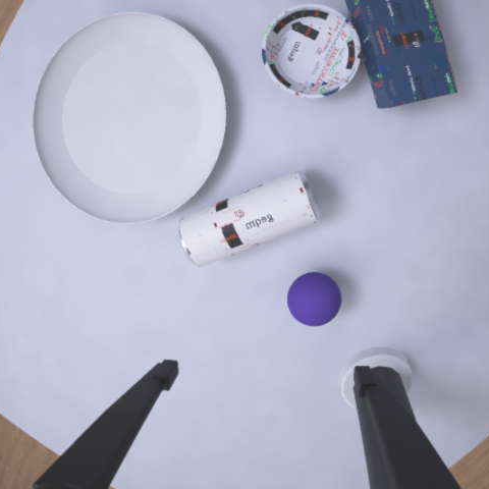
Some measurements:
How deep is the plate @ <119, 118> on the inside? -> 0.8 in
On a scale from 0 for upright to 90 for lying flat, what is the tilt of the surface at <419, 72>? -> 90°
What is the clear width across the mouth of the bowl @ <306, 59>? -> 3.3 in
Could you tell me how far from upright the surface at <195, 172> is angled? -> 59°
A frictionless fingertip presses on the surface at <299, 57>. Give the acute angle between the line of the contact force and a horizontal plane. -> 90°
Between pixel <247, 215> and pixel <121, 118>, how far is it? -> 6.8 in
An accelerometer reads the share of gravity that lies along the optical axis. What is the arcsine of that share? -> 70°
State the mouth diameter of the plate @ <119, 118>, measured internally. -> 8.5 in
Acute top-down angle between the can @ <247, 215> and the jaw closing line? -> 23°
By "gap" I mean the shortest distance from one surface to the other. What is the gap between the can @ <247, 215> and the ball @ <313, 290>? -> 1.9 in
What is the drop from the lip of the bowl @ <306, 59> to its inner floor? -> 0.9 in
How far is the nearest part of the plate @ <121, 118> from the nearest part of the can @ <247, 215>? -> 0.4 in
